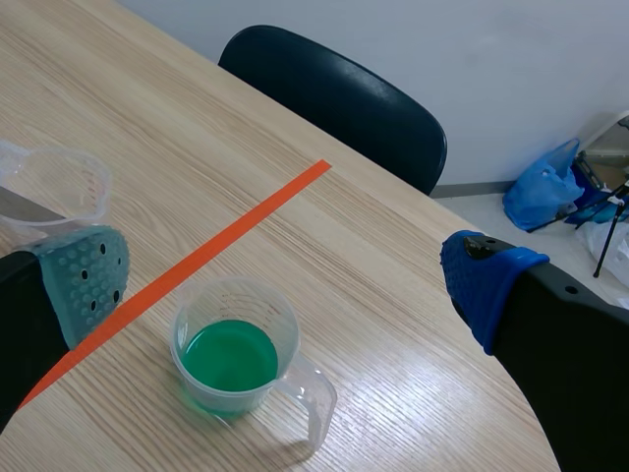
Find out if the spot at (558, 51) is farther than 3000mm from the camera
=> no
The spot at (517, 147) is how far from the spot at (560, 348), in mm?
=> 1864mm
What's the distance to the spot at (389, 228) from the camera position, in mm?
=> 515mm
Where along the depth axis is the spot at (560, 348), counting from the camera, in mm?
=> 73mm
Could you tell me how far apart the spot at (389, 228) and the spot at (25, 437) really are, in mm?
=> 418mm
